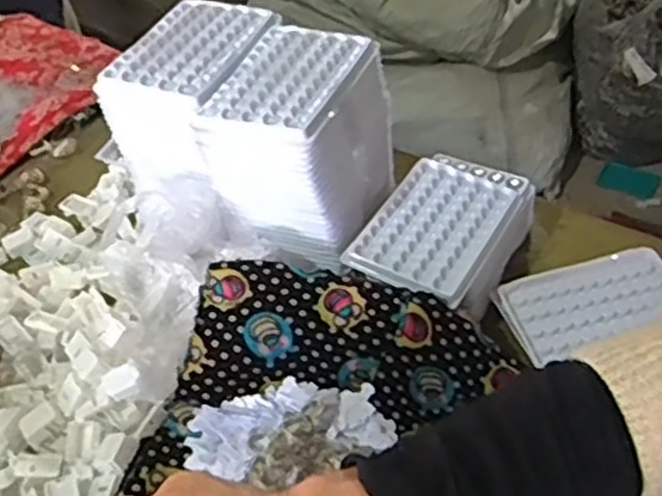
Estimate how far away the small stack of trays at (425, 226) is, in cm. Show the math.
Edges: (341, 262), (534, 188)
Actual size ≈ 15.9 cm
Apparent size = √((534 − 341)² + (262 − 188)²) = 207 px
Focal length ≈ 780 px
Depth = focal length × actual size ÷ apparent size = 780 × 15.9 ÷ 207 = 59.9 cm
